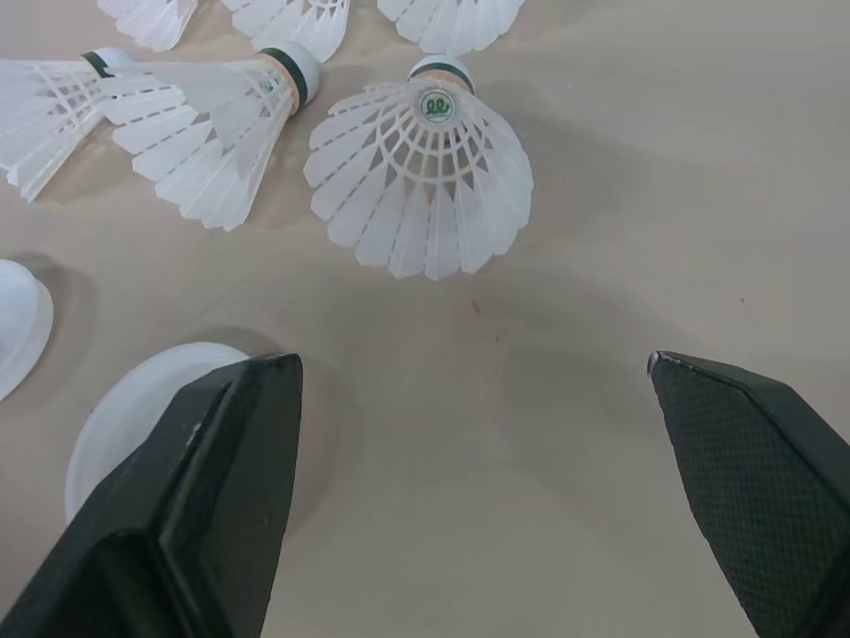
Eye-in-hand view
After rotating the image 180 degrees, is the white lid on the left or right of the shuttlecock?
right
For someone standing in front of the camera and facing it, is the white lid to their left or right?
right
